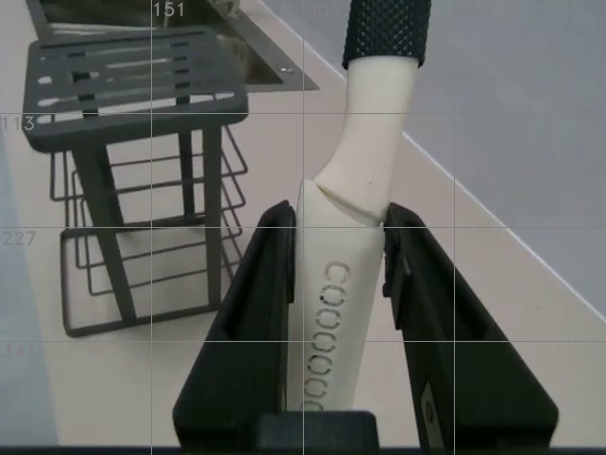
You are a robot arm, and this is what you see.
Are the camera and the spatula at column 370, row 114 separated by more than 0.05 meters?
yes
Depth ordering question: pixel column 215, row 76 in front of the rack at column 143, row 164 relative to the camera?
yes
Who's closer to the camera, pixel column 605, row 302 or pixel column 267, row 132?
Pixel column 605, row 302 sits closer.
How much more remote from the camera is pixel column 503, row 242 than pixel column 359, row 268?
Looks like 0.410 meters.
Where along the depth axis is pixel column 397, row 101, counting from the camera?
0.107 meters.
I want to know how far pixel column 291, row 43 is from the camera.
The depth is 0.806 meters.
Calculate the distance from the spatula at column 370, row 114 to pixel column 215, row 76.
roughly 0.172 meters
